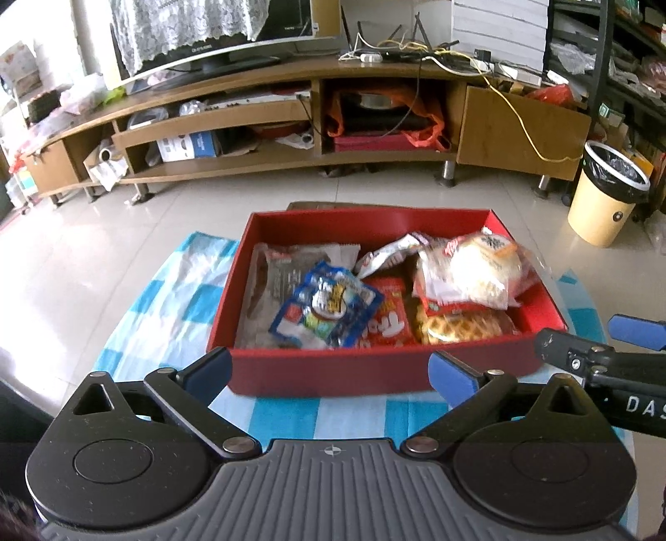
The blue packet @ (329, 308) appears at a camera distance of 0.25 meters.
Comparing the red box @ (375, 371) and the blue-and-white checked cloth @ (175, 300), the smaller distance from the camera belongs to the red box.
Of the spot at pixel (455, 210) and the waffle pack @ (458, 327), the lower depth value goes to the waffle pack @ (458, 327).
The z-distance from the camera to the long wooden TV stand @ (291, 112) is 0.72 meters.
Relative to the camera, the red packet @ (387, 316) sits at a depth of 0.28 meters.
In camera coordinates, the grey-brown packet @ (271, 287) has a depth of 0.28 meters.
